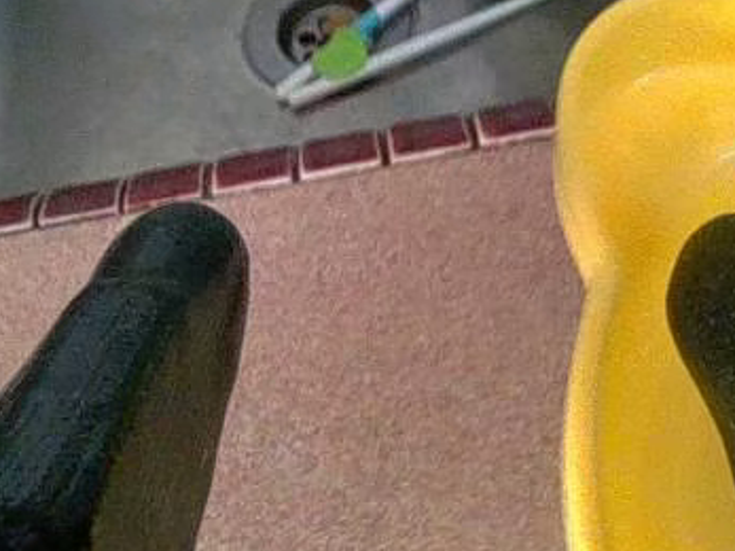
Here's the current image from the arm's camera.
* **the spot at pixel 526,64 observed depth:** 0.365 metres
* **z offset the spot at pixel 483,469 from the spot at pixel 149,314:** 0.076 metres
* **sensor-to-spot at pixel 414,73 distance:** 0.378 metres
